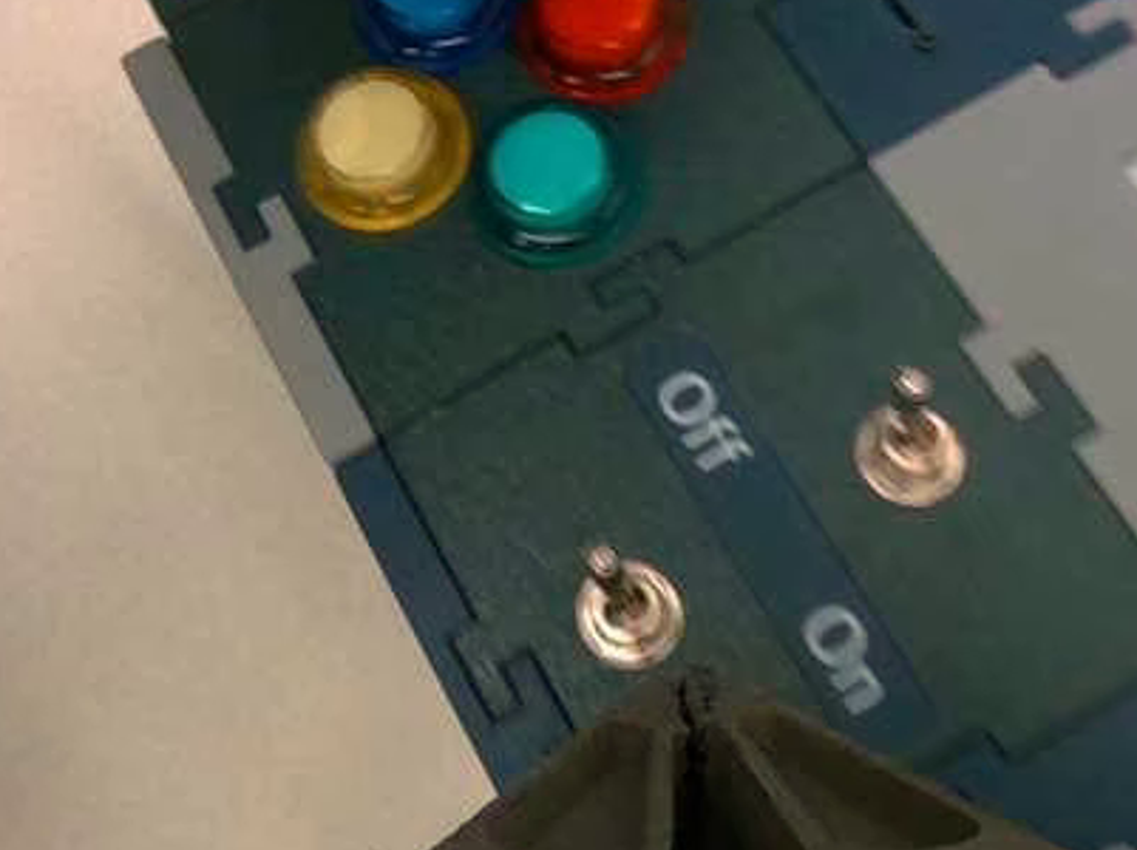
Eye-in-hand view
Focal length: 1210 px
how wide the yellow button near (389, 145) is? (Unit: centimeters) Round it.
About 3 centimeters across.

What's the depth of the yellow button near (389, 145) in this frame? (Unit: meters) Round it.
About 0.22 meters.

